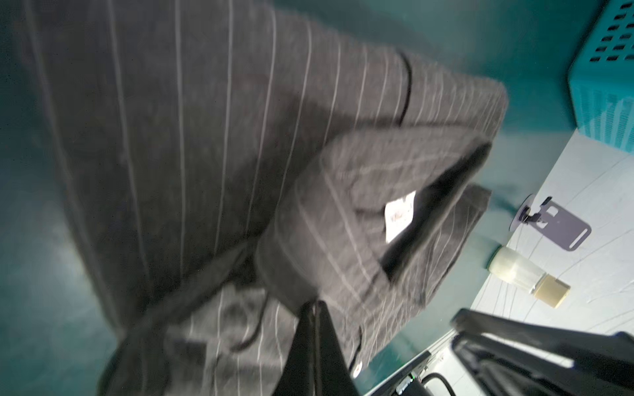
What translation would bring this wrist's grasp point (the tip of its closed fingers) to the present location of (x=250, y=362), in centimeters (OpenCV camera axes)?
(-2.8, 2.1, 0.7)

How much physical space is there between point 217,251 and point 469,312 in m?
0.145

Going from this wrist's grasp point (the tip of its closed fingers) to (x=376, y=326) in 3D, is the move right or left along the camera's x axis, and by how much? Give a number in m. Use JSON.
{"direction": "right", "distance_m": 0.048}

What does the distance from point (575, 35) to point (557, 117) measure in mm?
129

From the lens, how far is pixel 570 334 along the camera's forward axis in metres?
0.119

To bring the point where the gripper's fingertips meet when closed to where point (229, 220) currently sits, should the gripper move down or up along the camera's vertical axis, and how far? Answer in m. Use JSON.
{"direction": "up", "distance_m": 0.042}

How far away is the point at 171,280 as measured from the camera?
0.076 meters

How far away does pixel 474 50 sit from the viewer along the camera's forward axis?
6.01 inches

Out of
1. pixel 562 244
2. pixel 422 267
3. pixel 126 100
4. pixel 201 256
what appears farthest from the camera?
pixel 562 244

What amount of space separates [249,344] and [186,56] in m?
0.103

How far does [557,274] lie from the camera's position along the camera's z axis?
48.0cm

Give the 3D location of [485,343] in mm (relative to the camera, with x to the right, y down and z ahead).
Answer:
(101, 82, 130)

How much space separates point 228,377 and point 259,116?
0.339 ft

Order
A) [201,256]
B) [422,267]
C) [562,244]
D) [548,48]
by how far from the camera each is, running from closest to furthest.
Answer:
[201,256]
[422,267]
[548,48]
[562,244]

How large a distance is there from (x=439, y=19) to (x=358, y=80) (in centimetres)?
8.9

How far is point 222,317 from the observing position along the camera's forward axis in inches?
3.34

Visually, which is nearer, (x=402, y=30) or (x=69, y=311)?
(x=69, y=311)

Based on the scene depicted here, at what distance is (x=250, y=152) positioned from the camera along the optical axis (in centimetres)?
7.1

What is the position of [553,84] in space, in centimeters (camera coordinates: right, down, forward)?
(28.5, -12.1, 26.3)

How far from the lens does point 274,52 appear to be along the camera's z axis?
0.062 meters

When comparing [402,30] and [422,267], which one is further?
[422,267]

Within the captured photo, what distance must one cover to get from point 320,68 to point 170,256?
0.074 metres

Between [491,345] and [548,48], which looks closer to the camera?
[491,345]

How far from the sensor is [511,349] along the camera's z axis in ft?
0.419

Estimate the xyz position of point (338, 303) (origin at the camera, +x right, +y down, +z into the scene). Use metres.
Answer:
(0.012, 0.052, 0.112)

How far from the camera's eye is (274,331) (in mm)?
103

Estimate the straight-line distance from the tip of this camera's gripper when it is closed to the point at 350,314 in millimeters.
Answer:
41
